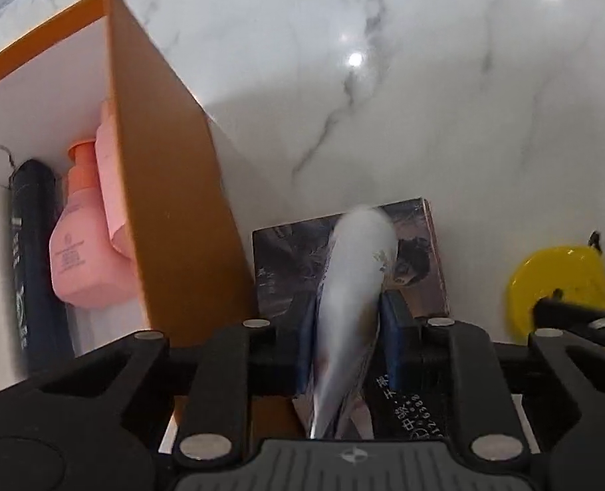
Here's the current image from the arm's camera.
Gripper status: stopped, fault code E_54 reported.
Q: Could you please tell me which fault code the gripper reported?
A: The gripper reported fault code E_54.
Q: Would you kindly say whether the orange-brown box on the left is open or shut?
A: The orange-brown box is open at the top.
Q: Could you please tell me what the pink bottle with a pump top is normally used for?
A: Dispensing liquid, such as soap or lotion
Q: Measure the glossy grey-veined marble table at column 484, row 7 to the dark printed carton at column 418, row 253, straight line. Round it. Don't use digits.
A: Seven inches
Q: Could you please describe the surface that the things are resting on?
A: They are resting on a glossy white surface with grey marble-like veins.
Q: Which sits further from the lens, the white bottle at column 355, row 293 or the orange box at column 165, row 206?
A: The orange box
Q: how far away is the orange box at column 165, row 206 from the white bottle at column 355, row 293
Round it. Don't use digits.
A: Three inches
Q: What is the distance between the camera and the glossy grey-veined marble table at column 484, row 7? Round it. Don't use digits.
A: Eleven inches
